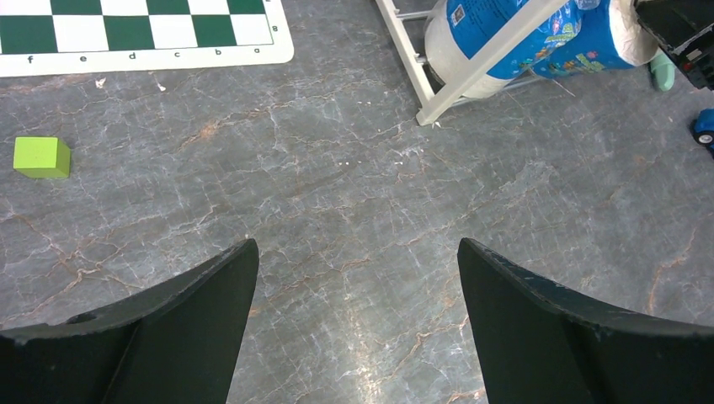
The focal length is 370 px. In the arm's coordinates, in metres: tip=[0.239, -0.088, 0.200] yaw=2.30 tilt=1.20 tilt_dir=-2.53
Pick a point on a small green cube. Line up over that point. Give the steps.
Small green cube: pixel (40, 162)
Where the gripper would land: (295, 286)
Gap right in the picture ≈ -0.194 m
Gap up in the picture ≈ 0.082 m
Picture right, in the arm's axes = (cos(yaw), sin(yaw)) = (cos(2.30), sin(2.30)) = (-0.666, 0.746)
Picture up, in the arm's axes = (-sin(yaw), cos(yaw)) = (-0.746, -0.666)
Move = gap right × picture right + gap up × picture up = -0.194 × (-0.666, 0.746) + 0.082 × (-0.746, -0.666) = (0.068, -0.199) m
Goal = tip + move = (0.239, -0.088) + (0.068, -0.199) = (0.307, -0.287) m
Length of the move = √(0.068² + (-0.199)²) = 0.210 m
Lined up before the move (within 0.02 m)? 0.210 ≥ 0.02, so no
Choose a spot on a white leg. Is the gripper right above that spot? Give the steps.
White leg: pixel (460, 83)
Where the gripper would land: (295, 286)
Gap right in the picture ≈ 0.132 m
Gap up in the picture ≈ 0.181 m
Picture right, in the arm's axes = (cos(yaw), sin(yaw)) = (cos(2.30), sin(2.30)) = (-0.666, 0.746)
Picture up, in the arm's axes = (-sin(yaw), cos(yaw)) = (-0.746, -0.666)
Move = gap right × picture right + gap up × picture up = 0.132 × (-0.666, 0.746) + 0.181 × (-0.746, -0.666) = (-0.223, -0.022) m
Goal = tip + move = (0.239, -0.088) + (-0.223, -0.022) = (0.016, -0.110) m
Length of the move = √((-0.223)² + (-0.022)²) = 0.224 m
Lined up (within 0.02 m)? 0.224 ≥ 0.02, so no
